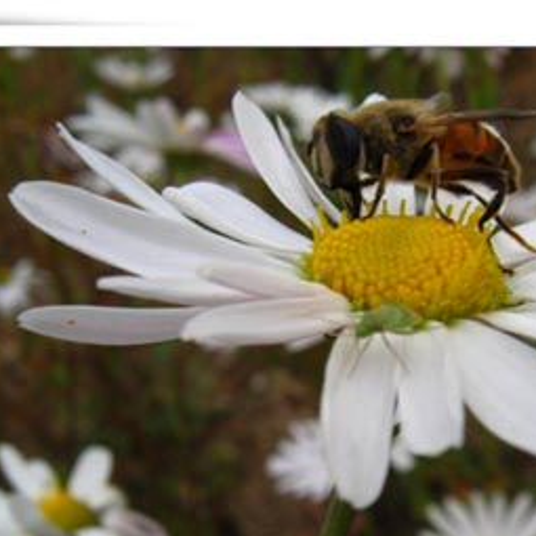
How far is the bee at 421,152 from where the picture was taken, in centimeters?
Its depth is about 10.2 centimeters.
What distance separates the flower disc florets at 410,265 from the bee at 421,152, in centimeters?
I get 1.3 centimeters.
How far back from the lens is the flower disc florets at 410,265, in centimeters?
9.2 centimeters from the camera.
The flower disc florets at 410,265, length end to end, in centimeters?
Probably 1.1 centimeters.
